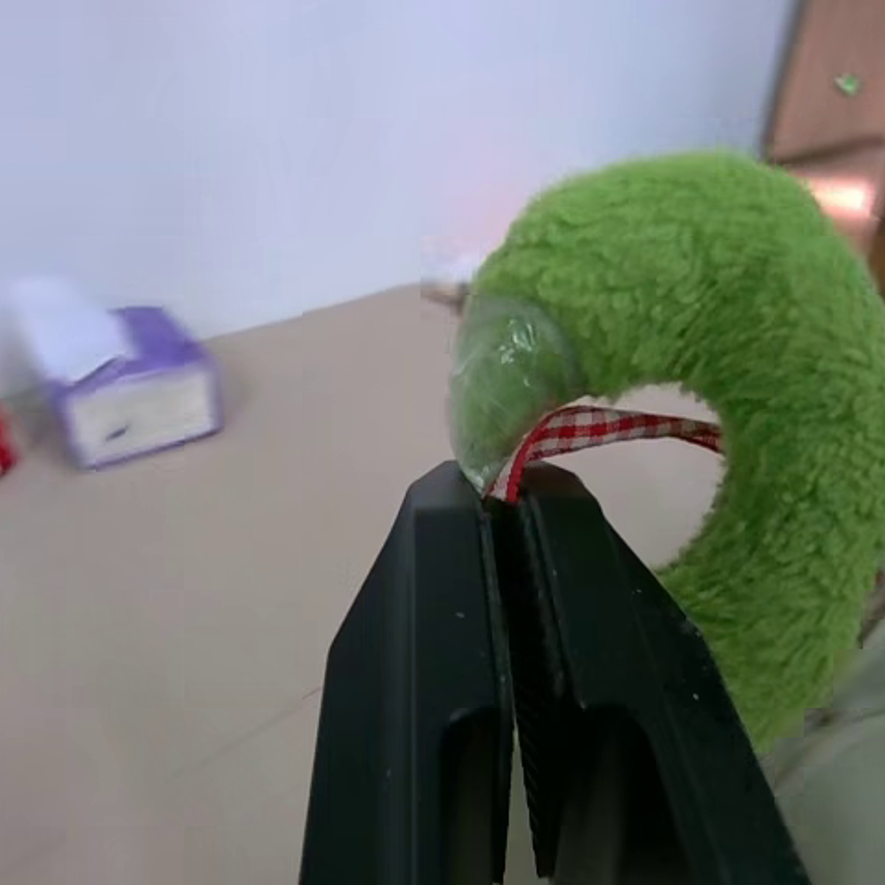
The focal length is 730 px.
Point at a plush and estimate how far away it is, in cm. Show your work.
Location: (697, 271)
Edge pixels: (517, 217), (880, 561)
Size in the image = √((880 - 517)² + (561 - 217)²) = 500 px
Physical size ≈ 6.0 cm
Distance = focal length · physical size / size in the image = 730 · 6.0 / 500 = 8.8 cm
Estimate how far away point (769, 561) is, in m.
0.087
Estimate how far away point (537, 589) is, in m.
0.069
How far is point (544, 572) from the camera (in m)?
0.070
